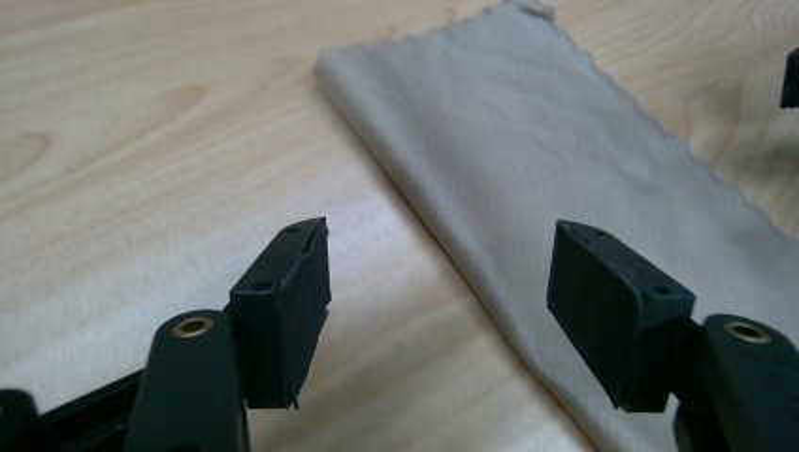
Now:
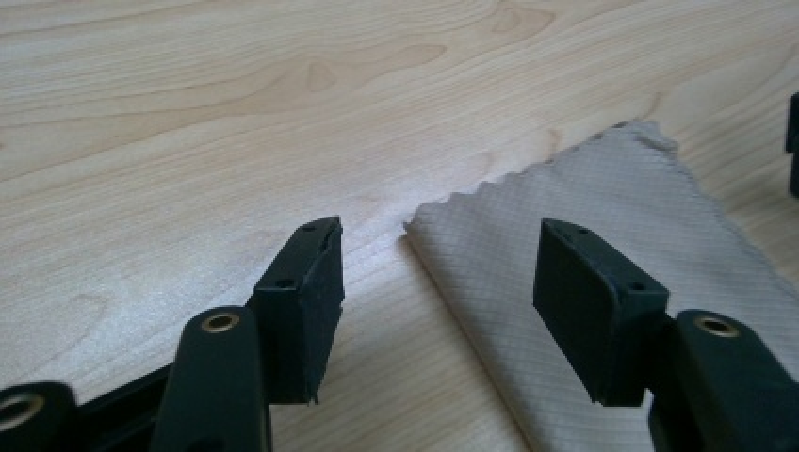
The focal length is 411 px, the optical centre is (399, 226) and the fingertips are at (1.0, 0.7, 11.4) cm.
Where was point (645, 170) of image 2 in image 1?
[531, 35]
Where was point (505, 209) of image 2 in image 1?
[403, 60]
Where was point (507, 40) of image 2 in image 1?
out of view
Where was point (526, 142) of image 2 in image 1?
[426, 17]
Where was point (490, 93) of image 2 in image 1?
out of view
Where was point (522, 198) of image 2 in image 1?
[419, 53]
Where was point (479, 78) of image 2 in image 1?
out of view
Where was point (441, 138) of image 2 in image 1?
[348, 14]
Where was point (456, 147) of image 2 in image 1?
[363, 23]
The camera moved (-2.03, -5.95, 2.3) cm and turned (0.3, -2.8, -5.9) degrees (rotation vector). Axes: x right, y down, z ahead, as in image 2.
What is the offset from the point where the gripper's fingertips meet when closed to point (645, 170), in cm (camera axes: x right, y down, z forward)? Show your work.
In image 1: (531, 35)
Lens distortion: small
With the camera's turn undone = (531, 35) rotated by (-0.3, 2.8, 5.9) degrees = (572, 50)
Disparity in y = 50 - 170 = -120 px
Pixels from centre = 50 - 226 = -176 px
Depth = (focal length * move down - pixels from centre * move ahead) / disparity = (411 * (-5.95) - (-176) * 2.3) / (-120) = (-2445.45 - (-404.8)) / (-120) = -2040.65 / (-120) = 17.0 cm
Right of the camera = (x - centre x) * depth / focal length = (645 - 399) * 17.0 / 411 = 10.2 cm
Down from the camera = (y - centre y) * depth / focal length = (170 - 226) * 17.0 / 411 = -2.3 cm
Offset = (right, down, depth) - fingertips = (10.2, -2.3, 17.0) - (1.0, 0.7, 11.4) = (9.2, -3.0, 5.6) cm
If I closed now, would that point be between the fingertips? no
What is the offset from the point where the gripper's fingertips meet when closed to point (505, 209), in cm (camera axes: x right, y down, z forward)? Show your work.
In image 1: (403, 60)
Lens distortion: small
With the camera's turn undone = (403, 60) rotated by (-0.3, 2.8, 5.9) degrees = (440, 64)
Disparity in y = 64 - 209 = -145 px
Pixels from centre = 64 - 226 = -162 px
Depth = (focal length * move down - pixels from centre * move ahead) / disparity = (411 * (-5.95) - (-162) * 2.3) / (-145) = (-2445.45 - (-372.6)) / (-145) = -2072.85 / (-145) = 14.3 cm
Right of the camera = (x - centre x) * depth / focal length = (505 - 399) * 14.3 / 411 = 3.7 cm
Down from the camera = (y - centre y) * depth / focal length = (209 - 226) * 14.3 / 411 = -0.6 cm
Offset = (right, down, depth) - fingertips = (3.7, -0.6, 14.3) - (1.0, 0.7, 11.4) = (2.7, -1.3, 2.9) cm
If I closed now, would that point be between the fingertips? no
